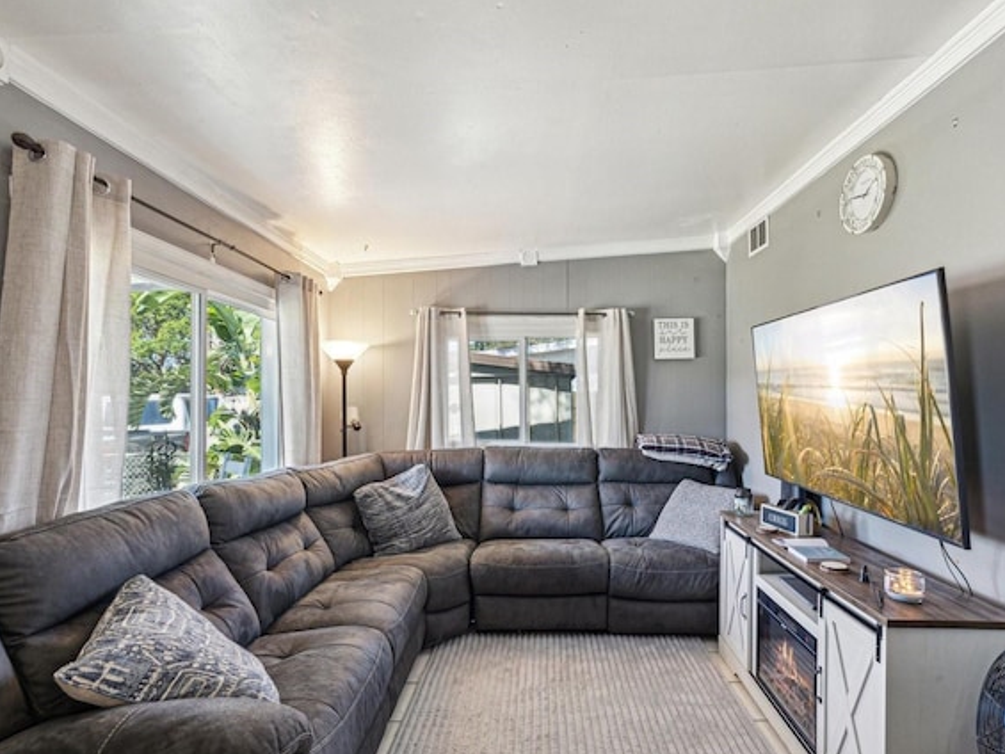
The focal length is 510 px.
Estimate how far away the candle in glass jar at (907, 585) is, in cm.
154.0
